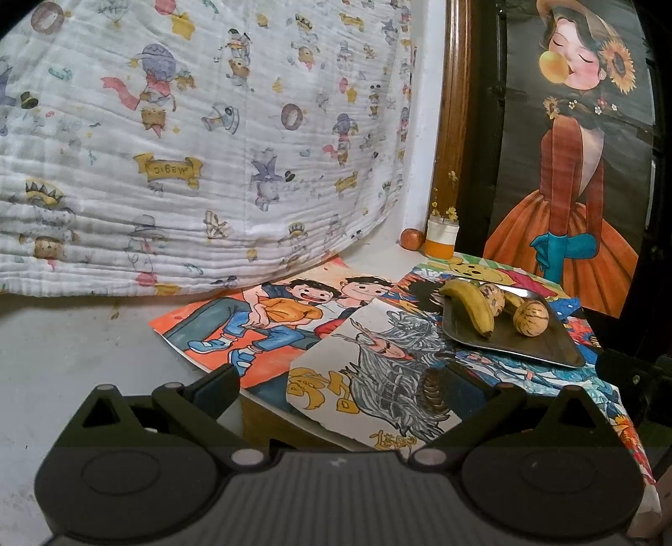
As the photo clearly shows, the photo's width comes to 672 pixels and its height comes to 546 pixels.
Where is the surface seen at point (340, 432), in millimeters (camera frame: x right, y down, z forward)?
(2, 98, 201)

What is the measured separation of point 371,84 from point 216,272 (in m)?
0.418

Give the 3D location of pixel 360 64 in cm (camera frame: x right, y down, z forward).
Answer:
(3.7, -38.3, 42.3)

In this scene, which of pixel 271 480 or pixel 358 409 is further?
pixel 358 409

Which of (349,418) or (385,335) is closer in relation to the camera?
(349,418)

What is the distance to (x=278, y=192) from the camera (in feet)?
1.209

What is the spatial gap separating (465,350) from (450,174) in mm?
635

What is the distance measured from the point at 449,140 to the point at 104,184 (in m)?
0.844

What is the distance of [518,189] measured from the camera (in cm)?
89.1

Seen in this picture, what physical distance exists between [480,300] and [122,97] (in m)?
0.470

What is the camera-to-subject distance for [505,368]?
1.008 feet

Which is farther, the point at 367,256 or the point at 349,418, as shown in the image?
the point at 367,256

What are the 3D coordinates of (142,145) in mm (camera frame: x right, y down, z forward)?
(-170, -126, 208)

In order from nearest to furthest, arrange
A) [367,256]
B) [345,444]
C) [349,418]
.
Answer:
[345,444] → [349,418] → [367,256]

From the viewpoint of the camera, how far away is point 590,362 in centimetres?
31.9

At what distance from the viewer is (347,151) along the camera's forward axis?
47.0cm

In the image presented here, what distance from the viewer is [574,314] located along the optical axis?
474 millimetres

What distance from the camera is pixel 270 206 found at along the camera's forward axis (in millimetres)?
366

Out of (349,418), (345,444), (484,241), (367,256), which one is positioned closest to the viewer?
(345,444)

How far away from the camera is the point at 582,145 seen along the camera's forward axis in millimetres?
724

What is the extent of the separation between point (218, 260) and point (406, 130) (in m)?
0.568

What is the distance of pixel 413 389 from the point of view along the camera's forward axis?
254 mm

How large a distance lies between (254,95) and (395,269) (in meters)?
0.445
